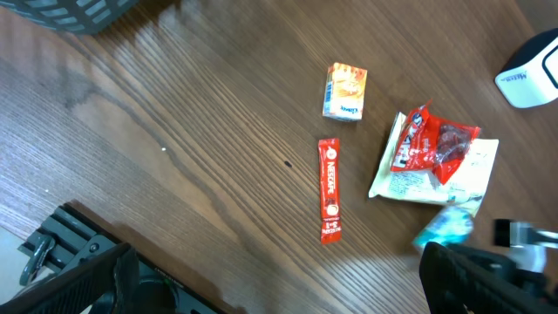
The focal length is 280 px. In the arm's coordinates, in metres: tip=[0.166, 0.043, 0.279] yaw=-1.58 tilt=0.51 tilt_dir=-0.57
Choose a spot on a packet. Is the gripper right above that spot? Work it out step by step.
Packet: pixel (345, 84)
Going straight down, the gripper lands at: (215, 176)
Error right in the picture ≈ 0.176 m
Error up in the picture ≈ 0.129 m
Picture right, in the arm's axes = (cos(yaw), sin(yaw)) = (cos(-1.58), sin(-1.58)) = (-0.009, -1.000)
Picture up, in the arm's axes = (-sin(yaw), cos(yaw)) = (1.000, -0.009)
Move = error right × picture right + error up × picture up = 0.176 × (-0.009, -1.000) + 0.129 × (1.000, -0.009) = (0.127, -0.177) m
New position = tip + move = (0.166, 0.043) + (0.127, -0.177) = (0.293, -0.134) m
Distance to move = √(0.127² + (-0.177)²) = 0.218 m
Lined up (within 0.02 m)? 0.218 ≥ 0.02, so no
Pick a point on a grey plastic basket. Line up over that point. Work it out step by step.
Grey plastic basket: pixel (80, 17)
Going straight down, the gripper lands at: (215, 176)
Error right in the picture ≈ -0.132 m
Error up in the picture ≈ 0.162 m
Picture right, in the arm's axes = (cos(yaw), sin(yaw)) = (cos(-1.58), sin(-1.58)) = (-0.009, -1.000)
Picture up, in the arm's axes = (-sin(yaw), cos(yaw)) = (1.000, -0.009)
Move = error right × picture right + error up × picture up = -0.132 × (-0.009, -1.000) + 0.162 × (1.000, -0.009) = (0.163, 0.131) m
New position = tip + move = (0.166, 0.043) + (0.163, 0.131) = (0.329, 0.174) m
Distance to move = √(0.163² + 0.131²) = 0.209 m
Lined up before the move (within 0.02 m)? 0.209 ≥ 0.02, so no
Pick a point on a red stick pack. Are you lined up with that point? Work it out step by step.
Red stick pack: pixel (328, 145)
Going straight down, the gripper lands at: (215, 176)
Error right in the picture ≈ 0.160 m
Error up in the picture ≈ 0.043 m
Picture right, in the arm's axes = (cos(yaw), sin(yaw)) = (cos(-1.58), sin(-1.58)) = (-0.009, -1.000)
Picture up, in the arm's axes = (-sin(yaw), cos(yaw)) = (1.000, -0.009)
Move = error right × picture right + error up × picture up = 0.160 × (-0.009, -1.000) + 0.043 × (1.000, -0.009) = (0.042, -0.160) m
New position = tip + move = (0.166, 0.043) + (0.042, -0.160) = (0.208, -0.117) m
Distance to move = √(0.042² + (-0.160)²) = 0.165 m
Lined up (within 0.02 m)? 0.165 ≥ 0.02, so no
